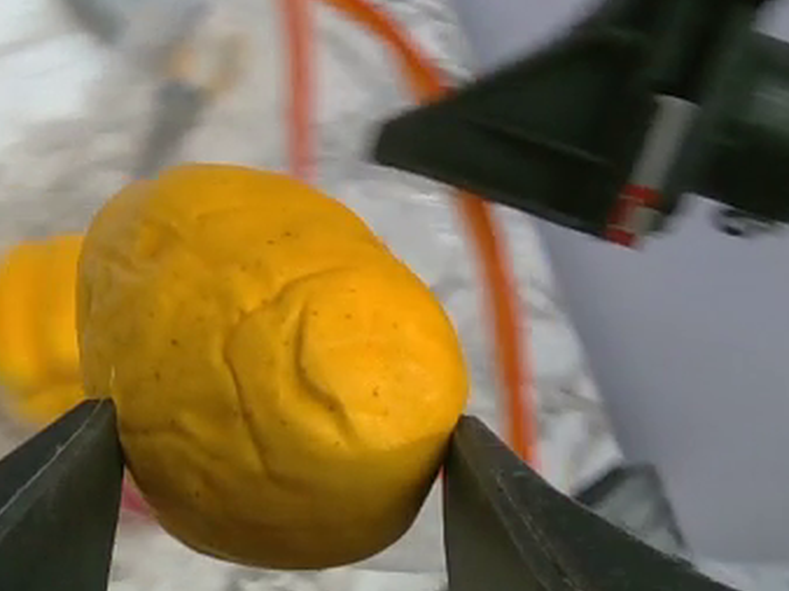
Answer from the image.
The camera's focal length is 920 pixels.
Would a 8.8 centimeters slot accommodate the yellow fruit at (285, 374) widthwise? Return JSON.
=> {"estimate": true}
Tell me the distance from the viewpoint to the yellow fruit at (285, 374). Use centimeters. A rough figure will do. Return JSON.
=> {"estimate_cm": 13}
